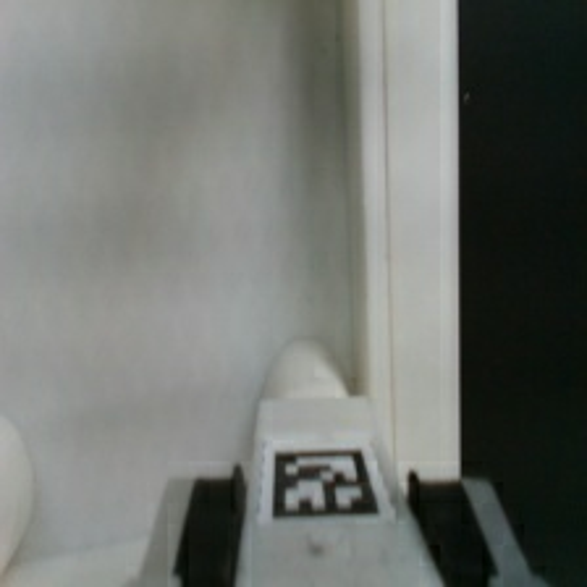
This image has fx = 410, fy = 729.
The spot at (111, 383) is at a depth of 148 millimeters.
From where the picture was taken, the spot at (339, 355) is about 153 millimeters away.
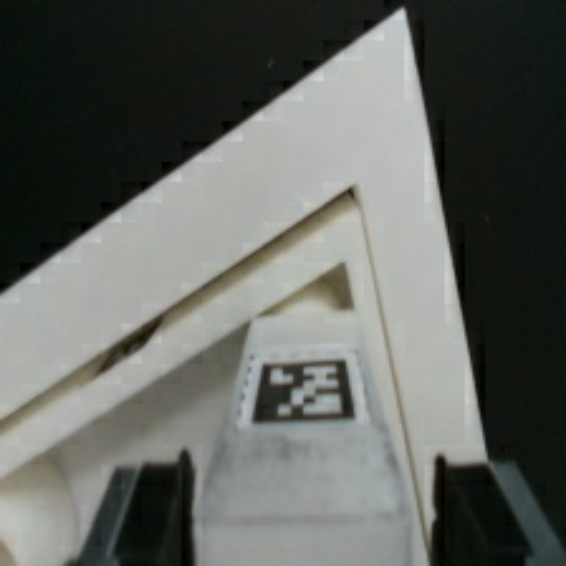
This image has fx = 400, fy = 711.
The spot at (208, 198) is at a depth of 115 millimeters.
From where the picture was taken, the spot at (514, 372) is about 144 millimeters away.
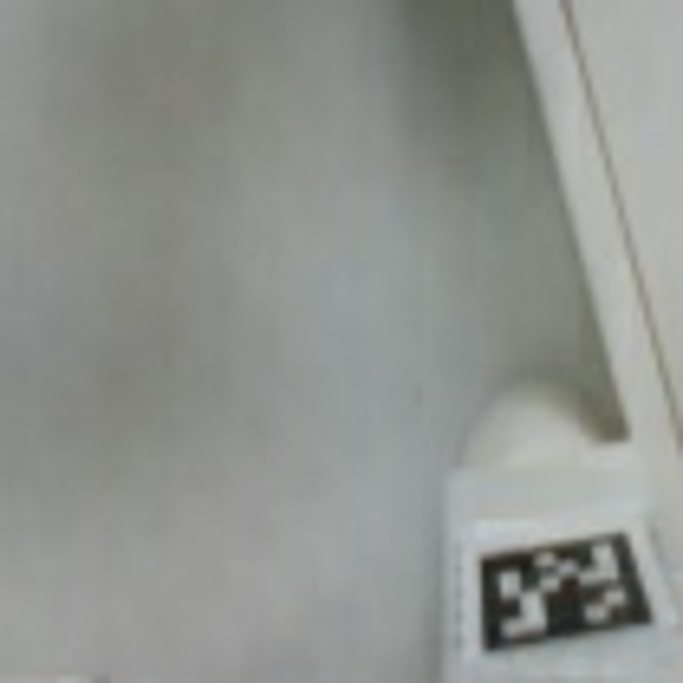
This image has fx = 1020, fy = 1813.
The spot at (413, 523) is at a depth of 191 millimeters.
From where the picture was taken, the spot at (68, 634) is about 200 millimeters away.
